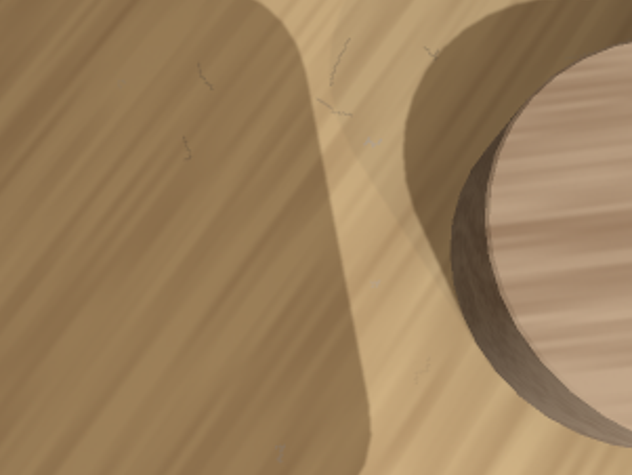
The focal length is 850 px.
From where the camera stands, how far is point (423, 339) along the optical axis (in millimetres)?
142

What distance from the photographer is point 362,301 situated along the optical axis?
0.468ft

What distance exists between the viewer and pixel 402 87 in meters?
0.151

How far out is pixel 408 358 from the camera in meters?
0.141
